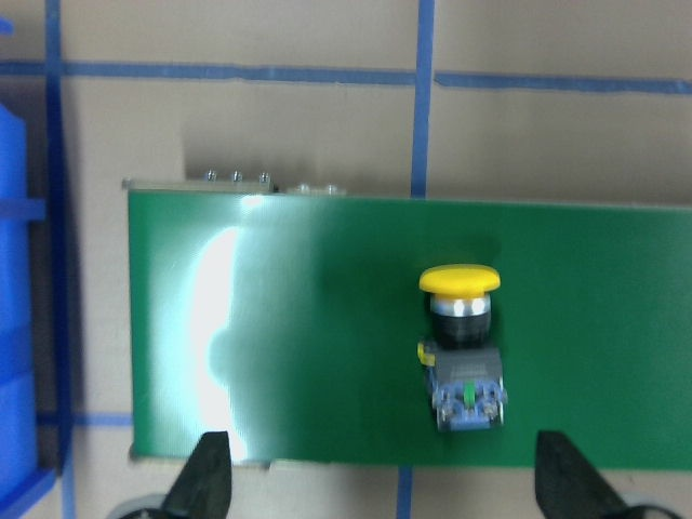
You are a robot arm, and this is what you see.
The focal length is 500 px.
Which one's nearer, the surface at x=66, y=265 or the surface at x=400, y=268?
the surface at x=400, y=268

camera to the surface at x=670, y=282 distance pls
about 27.0 cm

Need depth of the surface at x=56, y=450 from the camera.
about 35.3 cm

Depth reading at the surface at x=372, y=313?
about 27.2 cm

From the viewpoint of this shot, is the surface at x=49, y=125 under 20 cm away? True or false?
false

